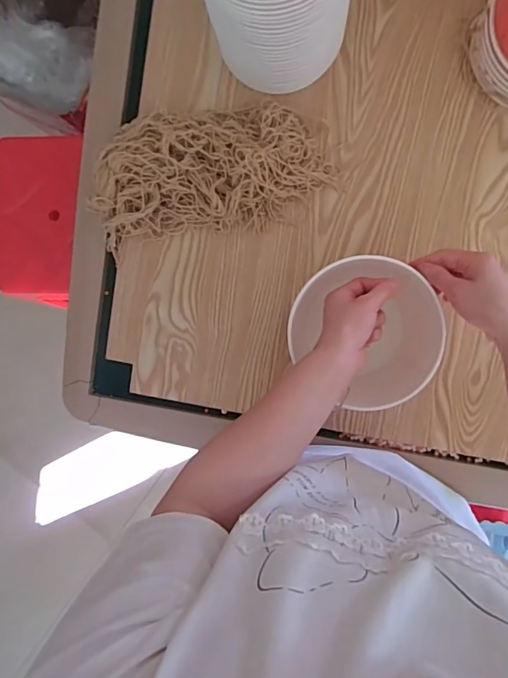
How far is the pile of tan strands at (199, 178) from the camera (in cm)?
59.3
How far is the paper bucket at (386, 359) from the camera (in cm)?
55.1
